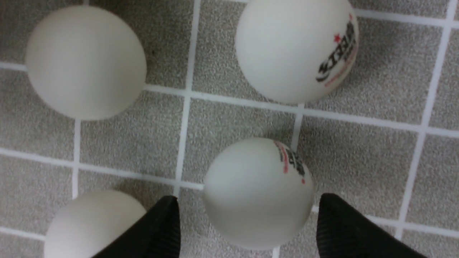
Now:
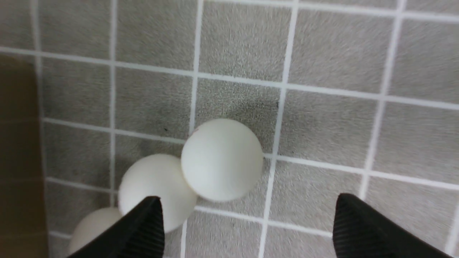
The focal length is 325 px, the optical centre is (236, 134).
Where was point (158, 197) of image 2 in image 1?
on the gripper
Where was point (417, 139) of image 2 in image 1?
out of view
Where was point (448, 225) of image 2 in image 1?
out of view
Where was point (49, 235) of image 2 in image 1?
out of view
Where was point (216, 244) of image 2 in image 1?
out of view
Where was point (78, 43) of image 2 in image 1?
out of view
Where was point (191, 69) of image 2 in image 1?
moved
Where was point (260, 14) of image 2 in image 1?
out of view
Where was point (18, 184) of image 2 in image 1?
out of view
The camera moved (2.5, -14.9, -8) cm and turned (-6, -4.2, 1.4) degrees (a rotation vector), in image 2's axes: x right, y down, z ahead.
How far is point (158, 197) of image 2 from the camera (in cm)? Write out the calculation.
Match in image 1: it moves with the camera, so can't triangulate
Depth by eye ≈ 11.3 cm
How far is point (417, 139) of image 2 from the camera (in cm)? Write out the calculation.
Match in image 1: out of view, so can't triangulate
Depth by eye ≈ 16.0 cm
